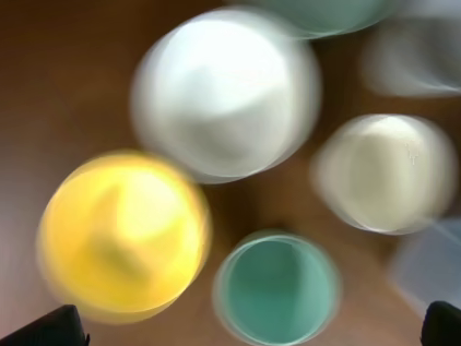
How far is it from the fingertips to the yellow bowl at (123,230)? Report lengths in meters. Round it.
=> 0.24 m
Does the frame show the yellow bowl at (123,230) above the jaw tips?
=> yes
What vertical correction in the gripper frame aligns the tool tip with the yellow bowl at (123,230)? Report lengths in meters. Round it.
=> down by 0.09 m
